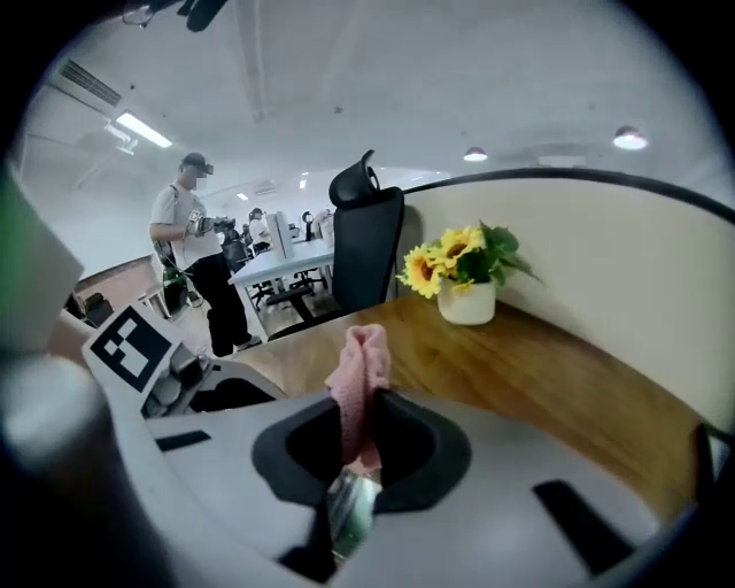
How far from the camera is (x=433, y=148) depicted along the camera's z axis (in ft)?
10.622

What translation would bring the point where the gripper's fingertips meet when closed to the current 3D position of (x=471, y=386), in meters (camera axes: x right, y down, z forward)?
(0.133, 0.059, 0.077)

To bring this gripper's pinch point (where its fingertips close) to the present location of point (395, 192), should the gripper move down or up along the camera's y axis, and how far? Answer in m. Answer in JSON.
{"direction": "up", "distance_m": 0.353}

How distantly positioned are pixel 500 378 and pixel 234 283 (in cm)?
122.7

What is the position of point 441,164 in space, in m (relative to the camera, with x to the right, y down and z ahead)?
(1.799, -3.313, 3.548)

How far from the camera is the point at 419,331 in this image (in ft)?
0.981

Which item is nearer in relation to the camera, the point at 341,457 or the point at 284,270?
the point at 341,457

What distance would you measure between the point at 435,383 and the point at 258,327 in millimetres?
1214

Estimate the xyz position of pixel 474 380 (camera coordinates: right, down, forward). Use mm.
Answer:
(134, 107, 190)

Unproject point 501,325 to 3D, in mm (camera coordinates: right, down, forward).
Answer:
(241, 53, 271)

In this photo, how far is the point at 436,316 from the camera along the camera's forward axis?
33.2 centimetres

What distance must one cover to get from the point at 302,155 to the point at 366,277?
3.561 metres

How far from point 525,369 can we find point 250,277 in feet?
3.946

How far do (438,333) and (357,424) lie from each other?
0.237 metres

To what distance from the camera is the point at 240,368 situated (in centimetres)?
15.9

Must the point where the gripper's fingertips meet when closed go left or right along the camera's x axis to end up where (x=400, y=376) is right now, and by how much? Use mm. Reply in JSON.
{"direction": "right", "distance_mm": 48}

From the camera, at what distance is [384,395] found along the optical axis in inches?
3.45

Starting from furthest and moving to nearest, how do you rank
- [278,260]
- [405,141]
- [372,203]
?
[405,141]
[278,260]
[372,203]

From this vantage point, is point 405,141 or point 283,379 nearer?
point 283,379

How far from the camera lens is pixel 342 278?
80.9 centimetres

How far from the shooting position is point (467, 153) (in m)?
2.742

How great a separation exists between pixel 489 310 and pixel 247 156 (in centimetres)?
419.1

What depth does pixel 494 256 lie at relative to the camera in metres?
0.235

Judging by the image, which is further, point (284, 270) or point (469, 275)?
point (284, 270)

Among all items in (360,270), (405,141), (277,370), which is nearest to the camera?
(277,370)

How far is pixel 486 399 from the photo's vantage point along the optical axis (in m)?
0.163

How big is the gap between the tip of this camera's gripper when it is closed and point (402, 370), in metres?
0.141
